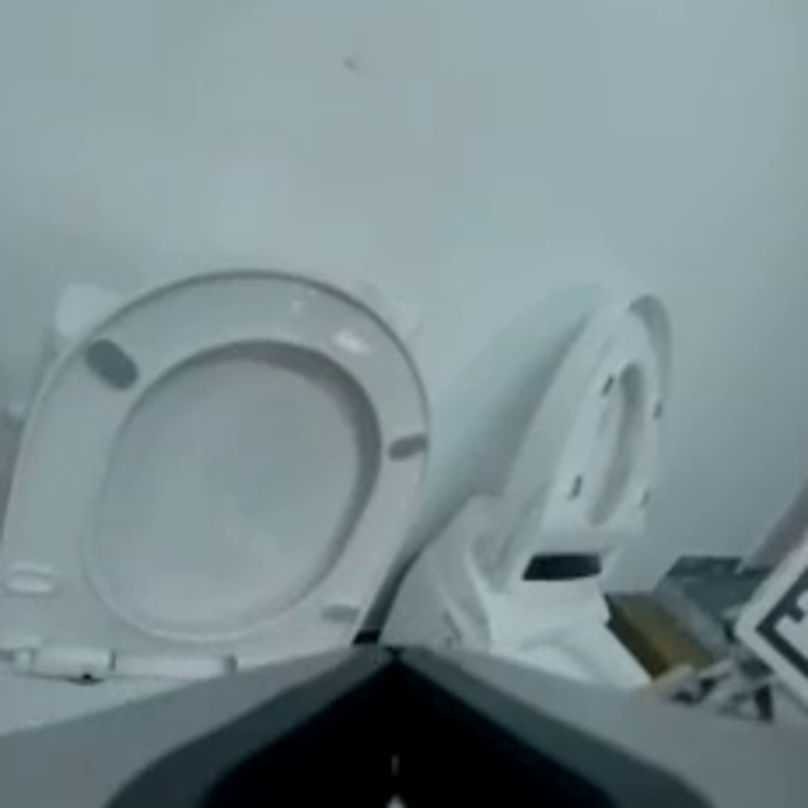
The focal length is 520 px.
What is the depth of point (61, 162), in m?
0.514
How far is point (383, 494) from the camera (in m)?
0.505
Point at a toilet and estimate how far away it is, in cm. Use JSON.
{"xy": [225, 442], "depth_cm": 42.8}
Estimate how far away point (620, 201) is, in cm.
88.0
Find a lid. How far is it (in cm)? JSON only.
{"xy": [582, 470], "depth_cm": 82.2}
